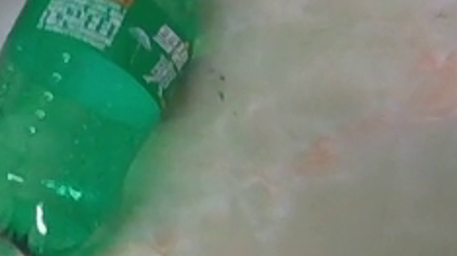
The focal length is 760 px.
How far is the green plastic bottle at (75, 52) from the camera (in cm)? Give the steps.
Actual size ≈ 5.8 cm
Edges: (14, 24), (168, 95)
Apparent size = √((168 - 14)² + (95 - 24)²) = 170 px
Distance = focal length · actual size / apparent size = 760 · 5.8 / 170 = 25.9 cm
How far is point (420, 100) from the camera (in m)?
0.257
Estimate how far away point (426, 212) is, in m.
0.239
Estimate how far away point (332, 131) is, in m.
0.265
